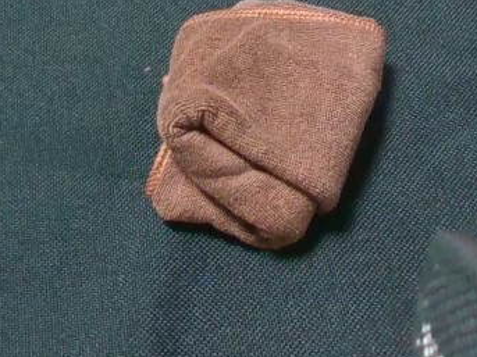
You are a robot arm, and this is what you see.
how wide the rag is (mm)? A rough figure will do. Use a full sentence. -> The width of the rag is 88 mm.
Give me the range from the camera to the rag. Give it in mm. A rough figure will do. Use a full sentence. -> The depth of the rag is 361 mm.
